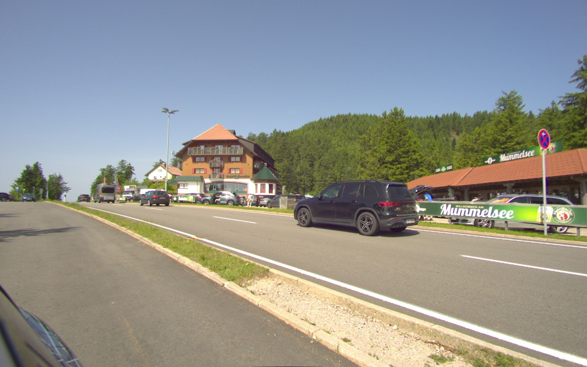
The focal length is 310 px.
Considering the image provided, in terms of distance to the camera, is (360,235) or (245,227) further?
(245,227)

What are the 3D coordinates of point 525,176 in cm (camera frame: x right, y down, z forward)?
(2074, -51, 2672)

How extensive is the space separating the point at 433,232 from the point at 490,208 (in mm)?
2142

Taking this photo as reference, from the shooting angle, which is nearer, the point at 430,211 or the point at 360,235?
the point at 430,211

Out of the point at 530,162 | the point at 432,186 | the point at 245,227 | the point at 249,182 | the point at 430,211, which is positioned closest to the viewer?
the point at 430,211

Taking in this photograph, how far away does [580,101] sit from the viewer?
5153 cm

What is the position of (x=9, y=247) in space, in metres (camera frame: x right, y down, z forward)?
(-7.02, 1.59, 7.68)

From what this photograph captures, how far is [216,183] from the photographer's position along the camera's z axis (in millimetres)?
76045

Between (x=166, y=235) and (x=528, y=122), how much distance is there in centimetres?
6903

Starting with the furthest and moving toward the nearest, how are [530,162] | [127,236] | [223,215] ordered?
[530,162]
[223,215]
[127,236]

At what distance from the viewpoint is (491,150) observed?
60.8m

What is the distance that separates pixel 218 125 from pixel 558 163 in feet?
220

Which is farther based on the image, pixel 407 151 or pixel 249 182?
pixel 249 182

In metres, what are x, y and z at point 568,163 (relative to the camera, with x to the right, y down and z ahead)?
(23.05, -1.56, 25.18)

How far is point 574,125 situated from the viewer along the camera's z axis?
51412mm

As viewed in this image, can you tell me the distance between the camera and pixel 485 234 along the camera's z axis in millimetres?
9472

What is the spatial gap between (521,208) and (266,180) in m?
64.4

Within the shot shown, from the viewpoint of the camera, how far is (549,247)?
7.40 metres

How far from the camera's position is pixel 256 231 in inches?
403

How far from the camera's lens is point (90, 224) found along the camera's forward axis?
12.7 meters

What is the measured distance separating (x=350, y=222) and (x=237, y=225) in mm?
4751

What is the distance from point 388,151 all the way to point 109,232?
6620 centimetres

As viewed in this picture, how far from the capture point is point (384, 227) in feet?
28.2
